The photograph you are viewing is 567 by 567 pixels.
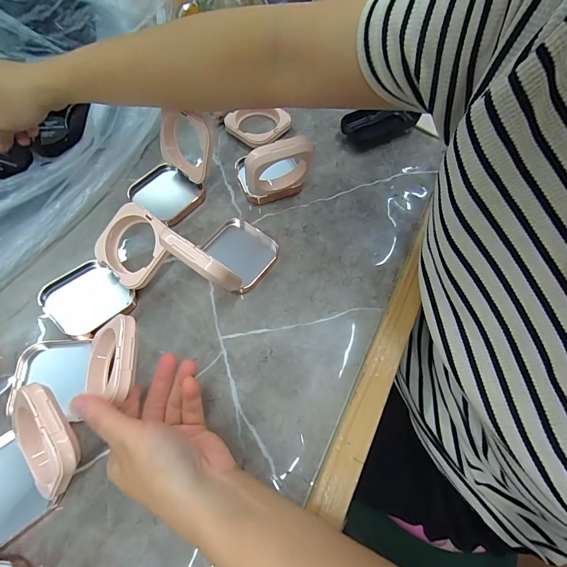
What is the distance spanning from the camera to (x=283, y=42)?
0.888ft

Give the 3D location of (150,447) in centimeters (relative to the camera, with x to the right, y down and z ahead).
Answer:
(-8.5, 10.4, 21.3)

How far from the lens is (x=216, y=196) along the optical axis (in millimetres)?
425

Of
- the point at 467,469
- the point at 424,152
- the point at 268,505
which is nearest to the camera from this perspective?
the point at 268,505

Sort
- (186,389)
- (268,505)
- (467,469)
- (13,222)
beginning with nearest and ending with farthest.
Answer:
(268,505) < (186,389) < (467,469) < (13,222)

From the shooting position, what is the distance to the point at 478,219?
0.23 m

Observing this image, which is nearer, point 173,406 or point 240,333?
point 173,406

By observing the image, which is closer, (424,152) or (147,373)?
(147,373)

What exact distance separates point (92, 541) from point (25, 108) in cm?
39.9

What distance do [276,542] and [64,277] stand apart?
1.061 feet

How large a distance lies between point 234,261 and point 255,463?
203 millimetres

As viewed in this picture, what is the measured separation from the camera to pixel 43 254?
383 mm

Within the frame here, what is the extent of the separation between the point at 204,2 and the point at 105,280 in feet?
1.34

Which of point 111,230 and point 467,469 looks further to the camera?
point 111,230

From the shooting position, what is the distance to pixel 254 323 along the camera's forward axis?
13.98 inches

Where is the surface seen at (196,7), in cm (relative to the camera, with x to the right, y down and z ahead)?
(-12.1, -38.6, 46.7)

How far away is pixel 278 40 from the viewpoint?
270mm

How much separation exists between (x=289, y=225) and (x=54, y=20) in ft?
1.31

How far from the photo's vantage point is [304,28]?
10.58 inches

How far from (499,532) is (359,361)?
0.19 metres

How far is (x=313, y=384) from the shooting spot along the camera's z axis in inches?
12.99

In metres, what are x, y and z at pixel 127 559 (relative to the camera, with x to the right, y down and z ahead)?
(-0.125, 0.221, 0.268)

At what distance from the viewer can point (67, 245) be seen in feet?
1.31
